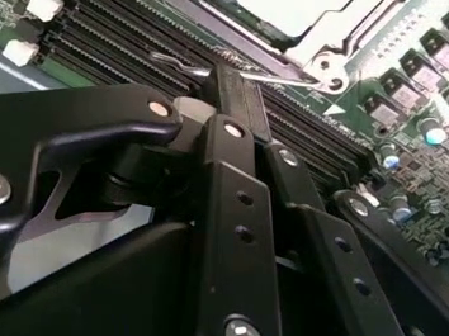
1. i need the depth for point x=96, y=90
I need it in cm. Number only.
10.5
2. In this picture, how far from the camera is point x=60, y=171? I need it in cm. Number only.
9.3
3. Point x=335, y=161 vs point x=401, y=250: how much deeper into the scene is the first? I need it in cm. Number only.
10.6
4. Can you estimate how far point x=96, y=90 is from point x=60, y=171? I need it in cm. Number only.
2.2
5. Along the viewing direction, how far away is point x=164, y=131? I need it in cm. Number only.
10.8
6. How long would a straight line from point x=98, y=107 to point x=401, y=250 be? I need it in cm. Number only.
7.1
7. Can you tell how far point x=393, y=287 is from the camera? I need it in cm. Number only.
10.5
